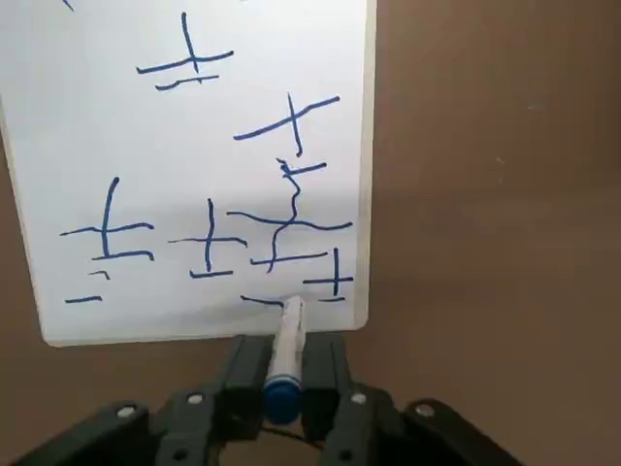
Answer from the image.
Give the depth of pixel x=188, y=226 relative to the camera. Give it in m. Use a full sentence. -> The distance from the camera to pixel x=188, y=226 is 0.244 meters.
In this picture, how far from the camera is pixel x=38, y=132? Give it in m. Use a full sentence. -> The estimated depth of pixel x=38, y=132 from the camera is 0.221 meters.
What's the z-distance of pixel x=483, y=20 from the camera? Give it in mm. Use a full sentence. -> Pixel x=483, y=20 is at a depth of 234 millimeters.
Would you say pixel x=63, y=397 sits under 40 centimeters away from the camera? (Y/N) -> Y.
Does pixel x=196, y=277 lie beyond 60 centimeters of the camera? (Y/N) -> N.
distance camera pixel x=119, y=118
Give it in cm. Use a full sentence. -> The distance from the camera to pixel x=119, y=118 is 22.4 centimeters.
